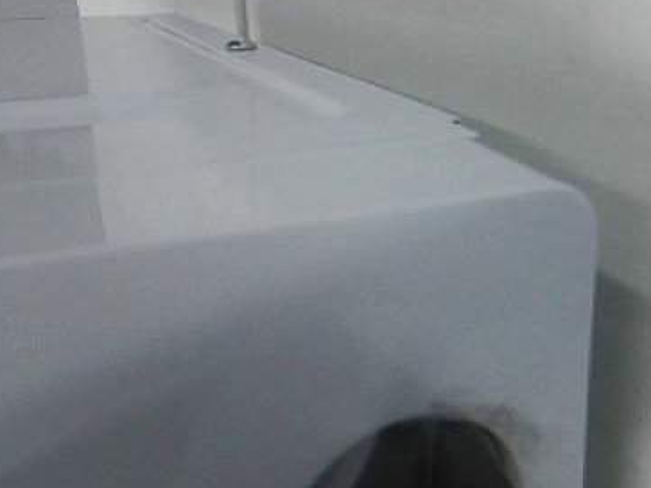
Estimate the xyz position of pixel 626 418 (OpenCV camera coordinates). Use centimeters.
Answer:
(5.0, 2.9, 14.6)

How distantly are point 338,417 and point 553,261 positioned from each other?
0.115ft

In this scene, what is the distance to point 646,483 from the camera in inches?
5.63

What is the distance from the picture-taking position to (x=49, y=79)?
225 mm

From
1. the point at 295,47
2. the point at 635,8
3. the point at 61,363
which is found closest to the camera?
the point at 61,363

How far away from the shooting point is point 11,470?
9.9 centimetres

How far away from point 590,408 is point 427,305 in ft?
0.20

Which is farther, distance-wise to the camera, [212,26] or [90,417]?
[212,26]

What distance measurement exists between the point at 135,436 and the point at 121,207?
28 millimetres

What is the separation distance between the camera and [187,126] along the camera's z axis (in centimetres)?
16.3

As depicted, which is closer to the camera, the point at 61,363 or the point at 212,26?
the point at 61,363

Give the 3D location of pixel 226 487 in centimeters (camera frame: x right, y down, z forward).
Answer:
(-1.2, 2.9, 10.8)

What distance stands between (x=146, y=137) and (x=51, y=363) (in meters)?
0.06

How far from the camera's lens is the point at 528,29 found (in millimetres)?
161

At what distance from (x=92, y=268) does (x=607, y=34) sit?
88 mm

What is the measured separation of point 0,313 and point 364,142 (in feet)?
0.22

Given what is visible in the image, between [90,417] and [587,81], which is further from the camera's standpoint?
[587,81]

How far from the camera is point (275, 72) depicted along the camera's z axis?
0.23m

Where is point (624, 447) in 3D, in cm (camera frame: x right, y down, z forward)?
(5.1, 3.4, 14.7)

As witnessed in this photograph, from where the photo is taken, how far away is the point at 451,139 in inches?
5.64

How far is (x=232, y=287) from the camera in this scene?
0.10 m

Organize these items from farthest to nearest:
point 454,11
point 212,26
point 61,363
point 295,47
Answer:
point 212,26 > point 295,47 > point 454,11 > point 61,363

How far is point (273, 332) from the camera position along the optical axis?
0.10 meters
